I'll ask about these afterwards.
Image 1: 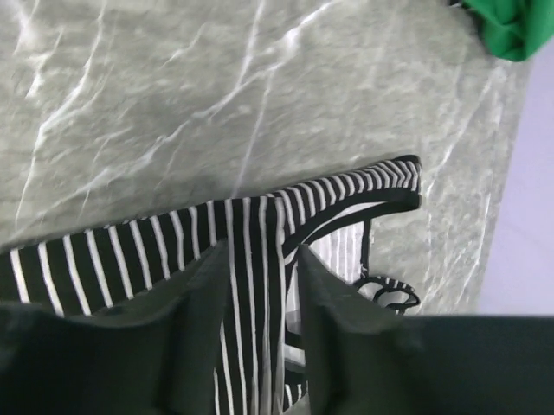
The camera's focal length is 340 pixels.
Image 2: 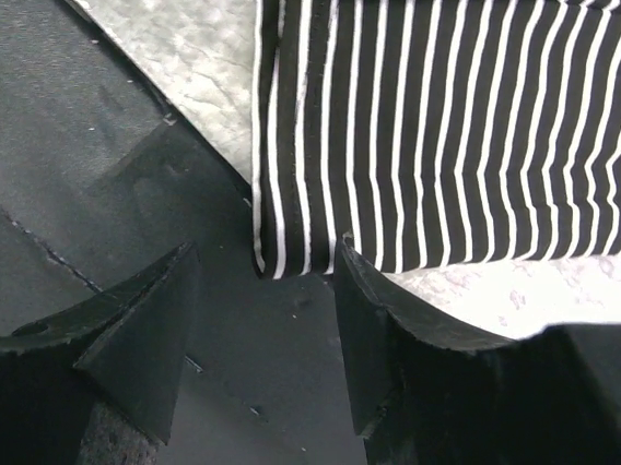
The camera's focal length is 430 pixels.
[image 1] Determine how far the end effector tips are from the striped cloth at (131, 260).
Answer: 78 millimetres in a straight line.
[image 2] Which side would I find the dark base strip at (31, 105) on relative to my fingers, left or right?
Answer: Left, I think.
